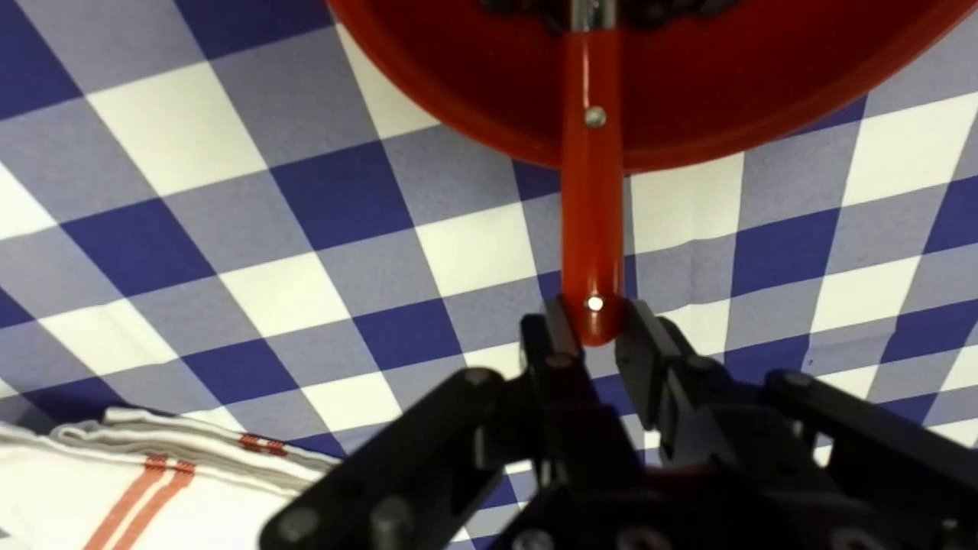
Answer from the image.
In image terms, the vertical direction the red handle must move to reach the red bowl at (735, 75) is up.
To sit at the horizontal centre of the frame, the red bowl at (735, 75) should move left.
